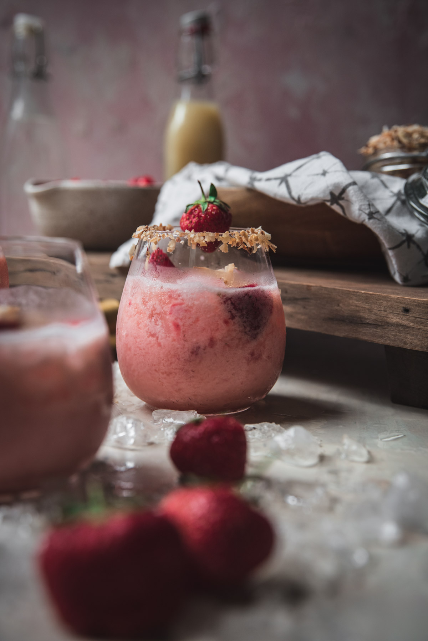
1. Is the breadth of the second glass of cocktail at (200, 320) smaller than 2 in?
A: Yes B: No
B
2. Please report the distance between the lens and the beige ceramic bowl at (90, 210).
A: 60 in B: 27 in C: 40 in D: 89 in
B
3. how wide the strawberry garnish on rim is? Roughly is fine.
1 in
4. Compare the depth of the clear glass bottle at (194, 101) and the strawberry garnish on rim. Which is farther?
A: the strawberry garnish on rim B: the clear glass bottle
B
